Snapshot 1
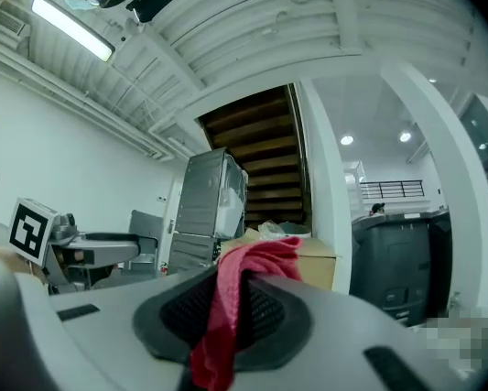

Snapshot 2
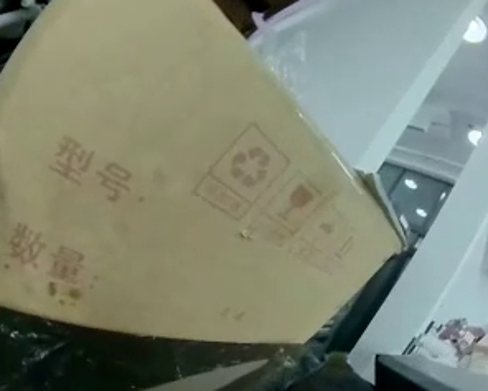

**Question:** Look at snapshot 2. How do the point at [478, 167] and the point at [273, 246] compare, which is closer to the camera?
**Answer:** The point at [273, 246].

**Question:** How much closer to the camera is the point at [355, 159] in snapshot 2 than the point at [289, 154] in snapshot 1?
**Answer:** 4.3 ft.

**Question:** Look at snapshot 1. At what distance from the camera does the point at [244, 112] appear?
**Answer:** Roughly 5.4 ft.

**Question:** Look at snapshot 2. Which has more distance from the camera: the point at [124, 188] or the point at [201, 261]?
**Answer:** The point at [201, 261].

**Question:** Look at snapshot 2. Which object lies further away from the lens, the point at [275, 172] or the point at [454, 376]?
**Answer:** The point at [275, 172].

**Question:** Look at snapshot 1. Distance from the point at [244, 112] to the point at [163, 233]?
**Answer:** Roughly 8.3 ft.

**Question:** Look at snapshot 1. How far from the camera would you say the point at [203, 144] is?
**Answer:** Roughly 7.1 ft.

